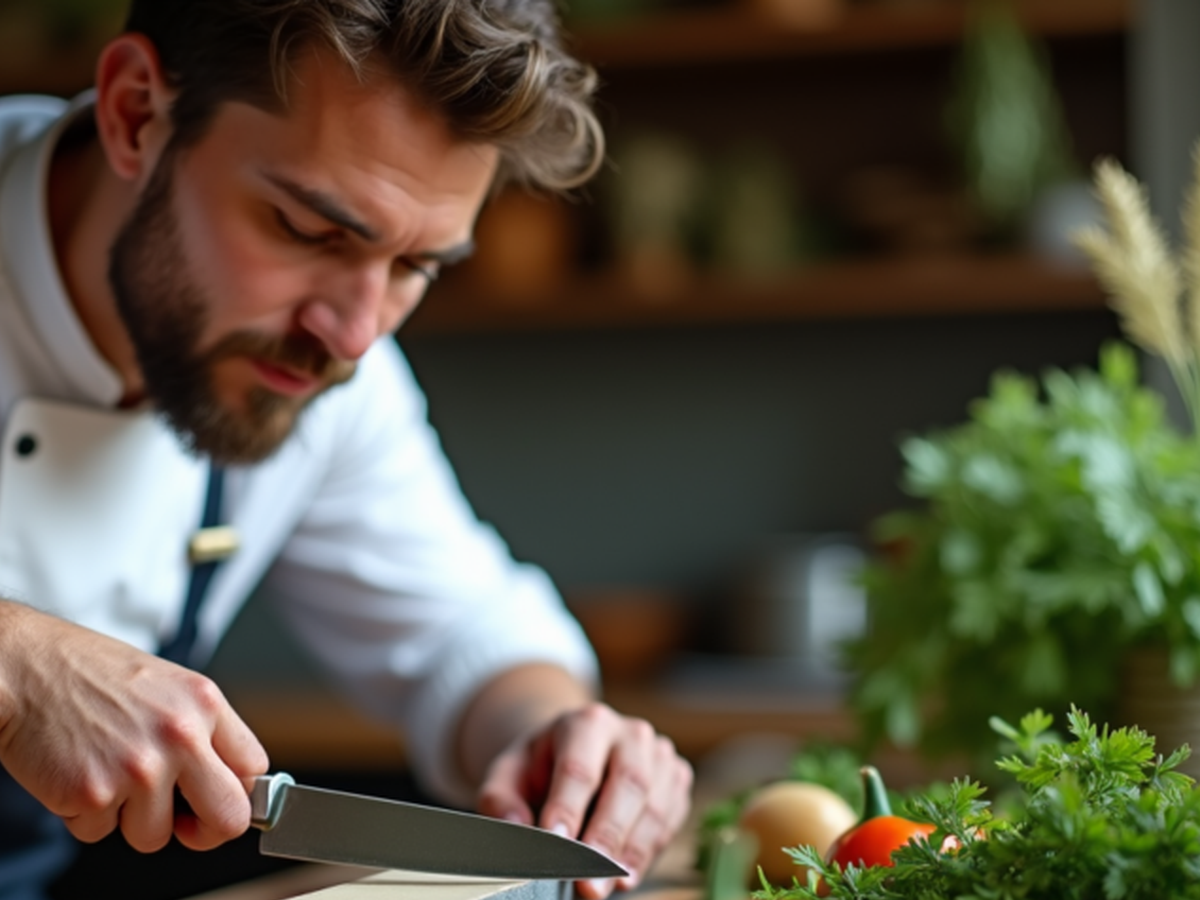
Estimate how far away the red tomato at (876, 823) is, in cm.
99.4
